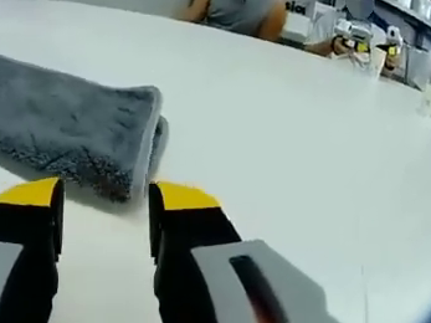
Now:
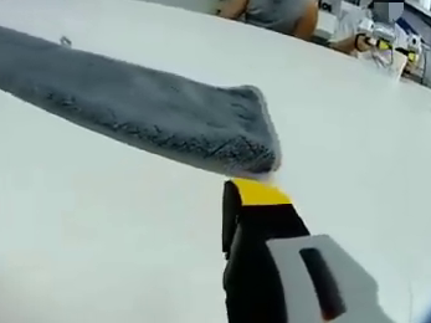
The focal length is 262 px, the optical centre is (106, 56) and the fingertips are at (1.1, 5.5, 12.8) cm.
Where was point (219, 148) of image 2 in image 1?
[51, 161]
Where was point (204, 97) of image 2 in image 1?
[85, 99]
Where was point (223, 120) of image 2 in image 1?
[88, 127]
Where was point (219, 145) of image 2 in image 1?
[51, 158]
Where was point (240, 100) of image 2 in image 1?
[133, 103]
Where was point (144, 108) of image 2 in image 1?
[0, 110]
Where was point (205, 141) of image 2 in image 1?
[40, 149]
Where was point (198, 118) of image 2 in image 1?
[52, 123]
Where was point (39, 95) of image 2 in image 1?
out of view
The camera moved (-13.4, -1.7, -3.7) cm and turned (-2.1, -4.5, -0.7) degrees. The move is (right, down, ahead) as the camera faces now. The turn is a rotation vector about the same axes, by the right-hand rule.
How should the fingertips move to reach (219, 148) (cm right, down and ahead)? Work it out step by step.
Same point in image 1: (51, 161)
Lens distortion: too large to triangulate
Estimated depth ≈ 22.2 cm
Right of the camera ≈ 10.7 cm
Down from the camera ≈ 8.7 cm
From the fingertips = (right, down, depth) − fingertips = (10.7, 8.7, 22.2) − (1.1, 5.5, 12.8) = (9.6, 3.2, 9.4) cm
Between the fingers? no
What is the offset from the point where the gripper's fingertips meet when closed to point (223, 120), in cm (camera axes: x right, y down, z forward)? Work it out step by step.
Same point in image 1: (88, 127)
Lens distortion: too large to triangulate
Estimated depth ≈ 27.6 cm
Right of the camera ≈ 13.6 cm
Down from the camera ≈ 7.4 cm
From the fingertips = (right, down, depth) − fingertips = (13.6, 7.4, 27.6) − (1.1, 5.5, 12.8) = (12.5, 1.9, 14.8) cm
Between the fingers? no
